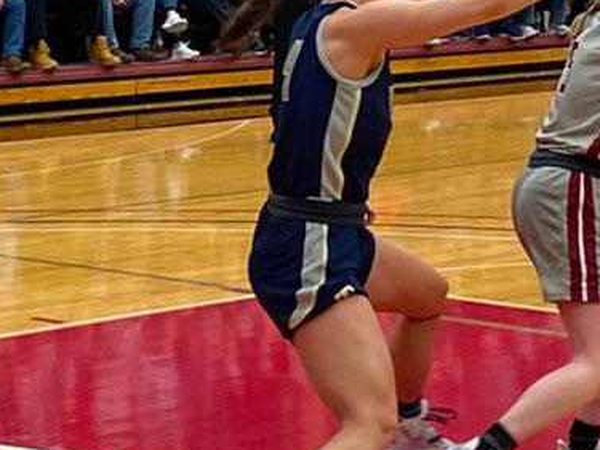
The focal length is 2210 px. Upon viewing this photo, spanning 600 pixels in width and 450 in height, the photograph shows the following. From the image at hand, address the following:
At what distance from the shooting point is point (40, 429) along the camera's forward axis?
7.28 m

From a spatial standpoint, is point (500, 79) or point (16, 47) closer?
point (16, 47)

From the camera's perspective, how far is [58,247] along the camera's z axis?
1116 cm

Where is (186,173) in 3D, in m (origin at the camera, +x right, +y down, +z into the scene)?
(-0.70, -0.32, 13.82)

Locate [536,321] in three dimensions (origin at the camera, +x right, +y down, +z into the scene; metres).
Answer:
(0.96, 0.39, 8.91)

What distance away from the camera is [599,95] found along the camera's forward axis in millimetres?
6046

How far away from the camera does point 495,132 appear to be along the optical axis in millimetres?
15746

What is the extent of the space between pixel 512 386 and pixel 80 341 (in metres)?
1.90

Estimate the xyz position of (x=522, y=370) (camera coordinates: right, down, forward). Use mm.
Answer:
(803, 527, 7979)

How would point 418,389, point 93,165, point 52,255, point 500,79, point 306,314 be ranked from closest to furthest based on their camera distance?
point 306,314, point 418,389, point 52,255, point 93,165, point 500,79

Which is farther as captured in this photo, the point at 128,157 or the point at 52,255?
the point at 128,157

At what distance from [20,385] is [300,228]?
9.37 ft

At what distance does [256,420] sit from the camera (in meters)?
7.33

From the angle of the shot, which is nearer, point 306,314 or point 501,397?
point 306,314

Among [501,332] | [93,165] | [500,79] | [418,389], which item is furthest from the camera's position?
[500,79]

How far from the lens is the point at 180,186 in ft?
43.4

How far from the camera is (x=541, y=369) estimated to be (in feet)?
26.3

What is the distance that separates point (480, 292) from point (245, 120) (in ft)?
24.1

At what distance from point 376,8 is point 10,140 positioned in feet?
35.5

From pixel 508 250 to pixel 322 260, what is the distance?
217 inches

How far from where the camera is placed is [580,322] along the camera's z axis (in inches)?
235

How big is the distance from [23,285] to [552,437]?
3743 millimetres

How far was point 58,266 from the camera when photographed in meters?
10.6
